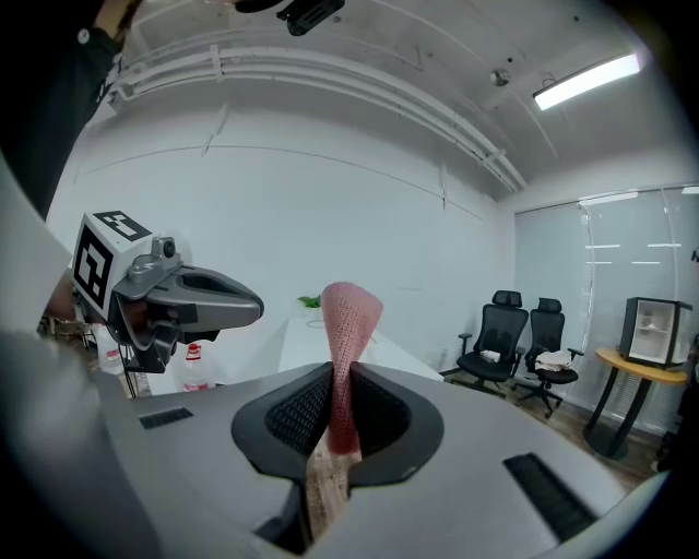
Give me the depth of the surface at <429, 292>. 1.67 metres.
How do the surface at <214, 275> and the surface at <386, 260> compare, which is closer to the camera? It looks like the surface at <214, 275> is nearer.
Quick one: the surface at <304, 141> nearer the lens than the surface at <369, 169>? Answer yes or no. yes
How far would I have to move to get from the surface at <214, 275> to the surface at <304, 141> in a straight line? It's about 1.66 metres.
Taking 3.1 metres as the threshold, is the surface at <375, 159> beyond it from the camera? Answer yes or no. no
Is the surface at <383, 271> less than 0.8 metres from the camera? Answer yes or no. no
